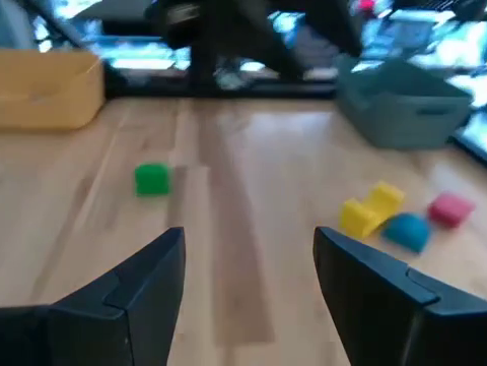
Query: Working up from the photo's lower edge, would the green block at (151,172) be met sooner than the blue block at (406,230)?
Result: no
Query: Gripper shoves the green block at (151,172) sideways, camera view: which way does it go, right or left?
Result: left
Query: To pass between the blue block at (406,230) and the green block at (151,172) without going around either, which side of the blue block at (406,230) should the fingers skim past, left or right?
Result: left
Query: The red block at (449,208) would linger in the frame longest under a pan in which direction, right or left?
Result: right
Query: Imagine wiping the image blank with a sideways stroke beginning at the left border. Does the red block at (449,208) vanish ahead of the centre point?
Result: no
Query: If the camera image were accidentally flipped horizontally once, which side of the gripper would the blue block at (406,230) be on, right or left?
Result: left
